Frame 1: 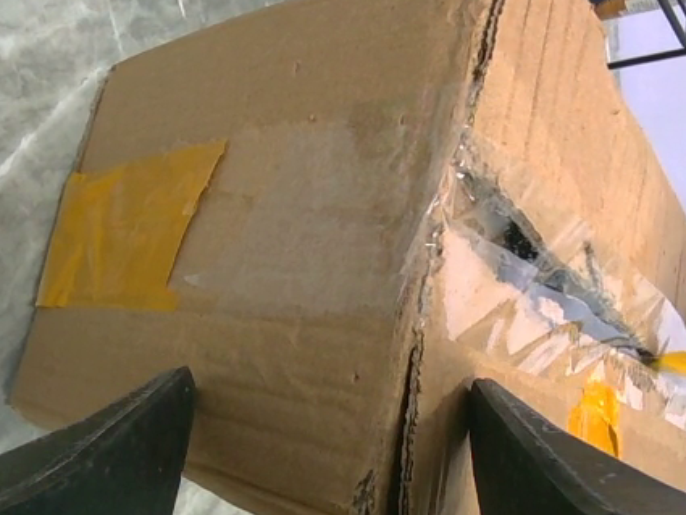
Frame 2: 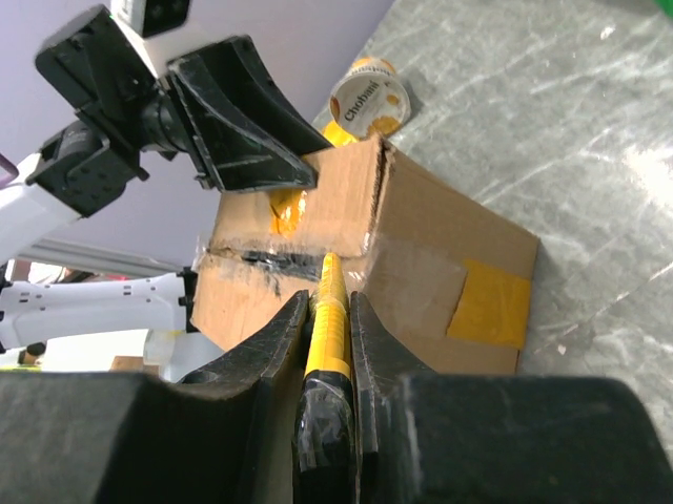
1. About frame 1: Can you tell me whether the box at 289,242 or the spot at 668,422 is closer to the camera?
The box at 289,242.
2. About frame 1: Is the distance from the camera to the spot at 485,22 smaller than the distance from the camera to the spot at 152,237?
Yes.
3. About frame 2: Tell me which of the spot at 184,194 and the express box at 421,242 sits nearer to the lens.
The express box at 421,242.
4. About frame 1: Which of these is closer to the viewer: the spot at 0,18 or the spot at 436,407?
The spot at 436,407.
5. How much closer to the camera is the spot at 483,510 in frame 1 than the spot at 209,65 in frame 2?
17.4 cm.
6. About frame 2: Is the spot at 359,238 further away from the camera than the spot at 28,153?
No.
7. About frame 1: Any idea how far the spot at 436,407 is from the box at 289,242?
5.1 cm.
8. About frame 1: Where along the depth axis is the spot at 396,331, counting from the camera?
12.0 cm.
